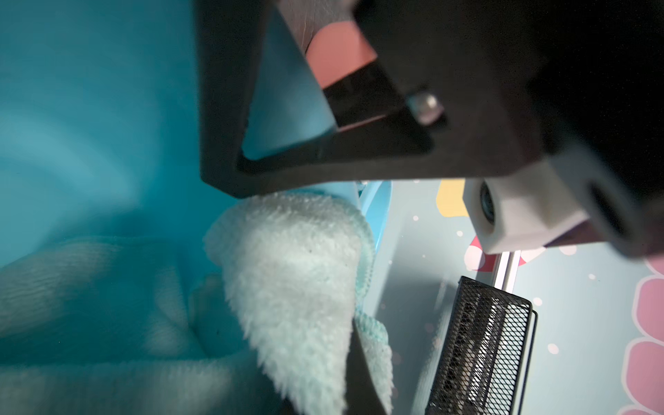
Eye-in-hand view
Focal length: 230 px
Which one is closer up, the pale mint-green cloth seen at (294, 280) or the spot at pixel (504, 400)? Should be the pale mint-green cloth seen at (294, 280).
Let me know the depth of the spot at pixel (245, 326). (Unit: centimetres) Close to 6 cm.
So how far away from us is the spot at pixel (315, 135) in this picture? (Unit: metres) Approximately 0.06 m.
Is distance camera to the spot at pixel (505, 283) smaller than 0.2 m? nope
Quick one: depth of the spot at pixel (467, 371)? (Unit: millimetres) Estimated at 333 mm.
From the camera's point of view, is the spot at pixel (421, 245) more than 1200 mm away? nope
